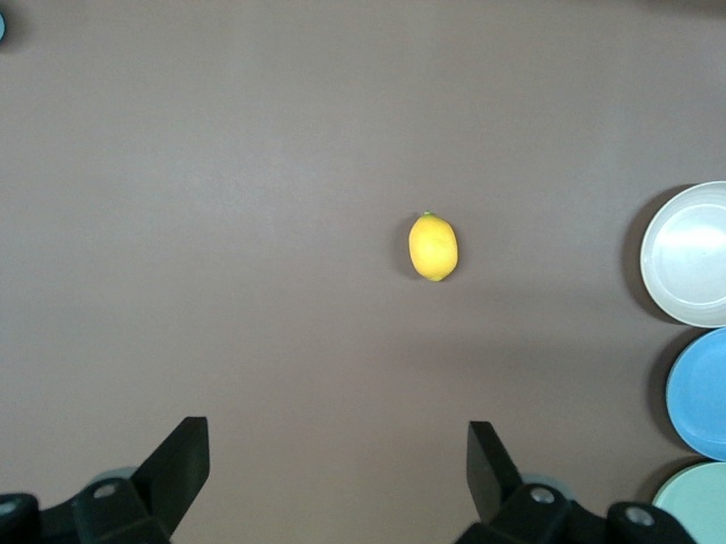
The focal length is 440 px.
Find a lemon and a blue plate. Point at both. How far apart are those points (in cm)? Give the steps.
Lemon: at (432, 238), depth ≈ 56.5 cm
Blue plate: at (697, 382), depth ≈ 61.7 cm
Difference across the image ≈ 43.2 cm
Depth difference = 61.7 - 56.5 = 5.2 cm
Total distance = √(difference across the image² + depth difference²) = √(43.2² + 5.2²) = 43.5 cm
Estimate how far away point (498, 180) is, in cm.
61.1
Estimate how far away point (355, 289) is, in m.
0.633
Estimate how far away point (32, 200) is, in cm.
64.0
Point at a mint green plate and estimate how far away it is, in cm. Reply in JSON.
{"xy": [694, 495], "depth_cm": 63.1}
